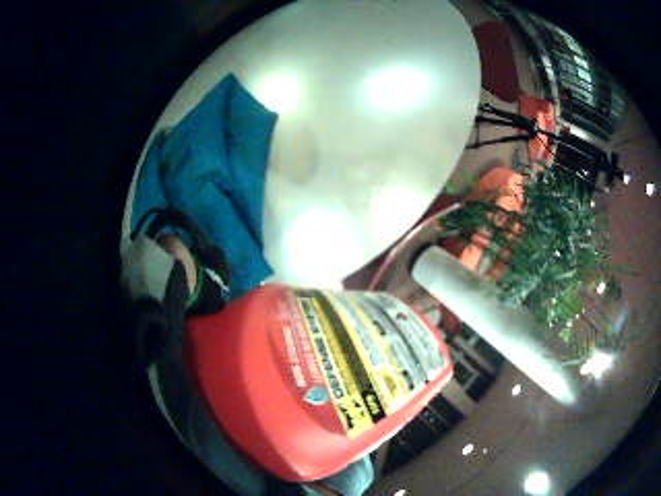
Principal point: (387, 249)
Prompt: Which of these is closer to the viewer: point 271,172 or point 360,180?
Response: Point 271,172 is nearer the lens.

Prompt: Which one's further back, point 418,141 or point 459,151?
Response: Point 459,151 lies farther out.

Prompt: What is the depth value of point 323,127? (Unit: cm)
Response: Around 18.4 centimeters.

